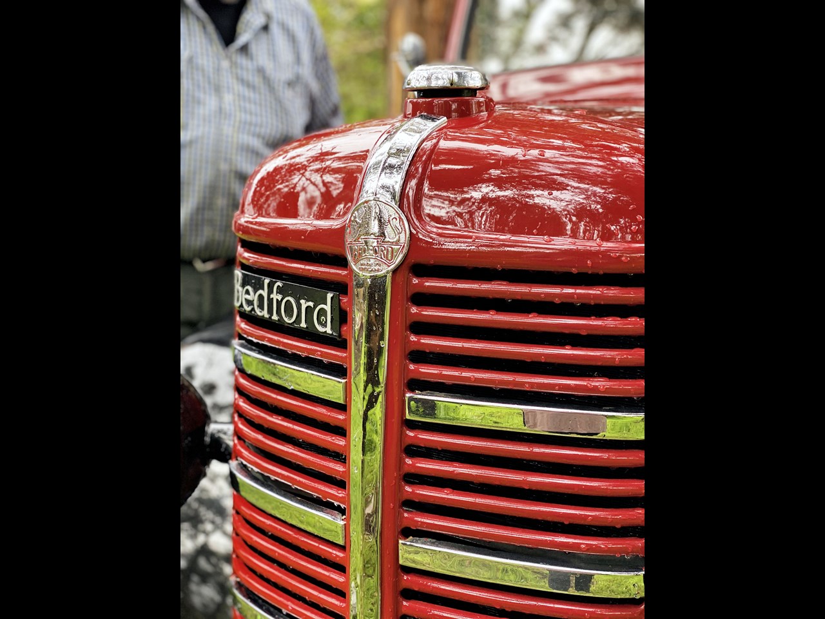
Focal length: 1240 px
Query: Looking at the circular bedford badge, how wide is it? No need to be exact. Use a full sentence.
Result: The circular bedford badge measures 6 centimetres across.
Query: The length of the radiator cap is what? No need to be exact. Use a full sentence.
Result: Measured end to end, the radiator cap is approximately 8 centimetres.
